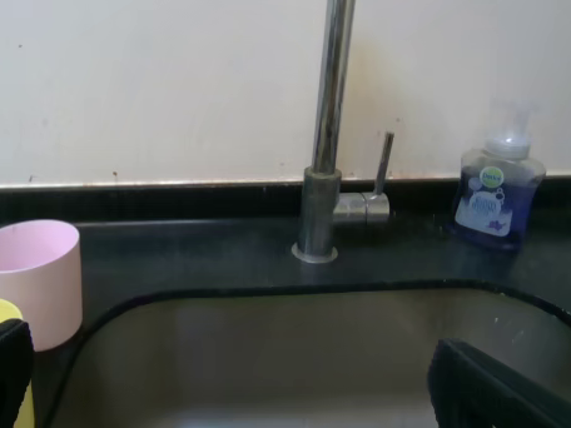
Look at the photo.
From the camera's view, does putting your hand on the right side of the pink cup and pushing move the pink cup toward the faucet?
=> No
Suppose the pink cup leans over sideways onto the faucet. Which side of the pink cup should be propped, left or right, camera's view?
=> Right
